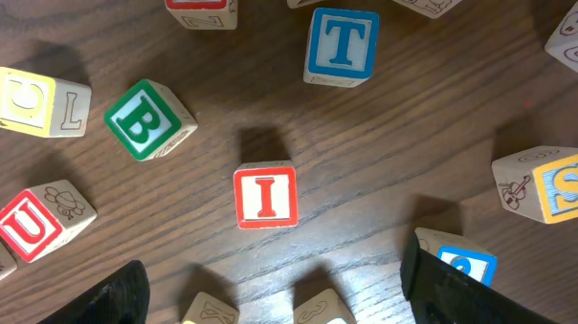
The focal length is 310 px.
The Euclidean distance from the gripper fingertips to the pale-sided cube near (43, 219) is 5.3 in.
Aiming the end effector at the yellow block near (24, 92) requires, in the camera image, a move up.
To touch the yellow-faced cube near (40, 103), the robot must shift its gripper 4.4 in left, 1.5 in up and 3.1 in forward.
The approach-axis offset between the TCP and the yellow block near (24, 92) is 3.1 in.
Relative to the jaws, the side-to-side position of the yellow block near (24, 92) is 4.7 in left.
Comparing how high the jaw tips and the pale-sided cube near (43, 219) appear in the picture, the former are lower.
